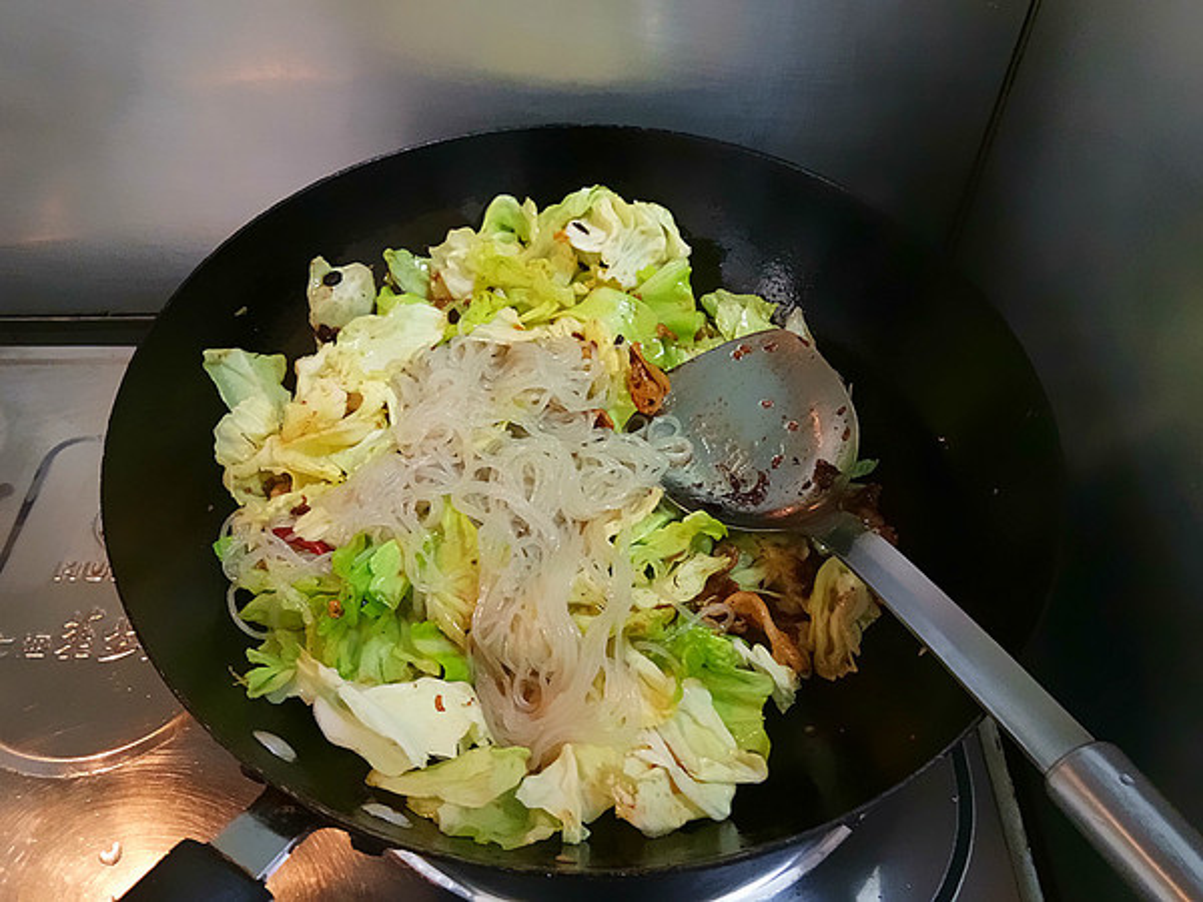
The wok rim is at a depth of 488 mm.
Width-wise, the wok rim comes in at 290 mm.
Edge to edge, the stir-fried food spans 229 mm.
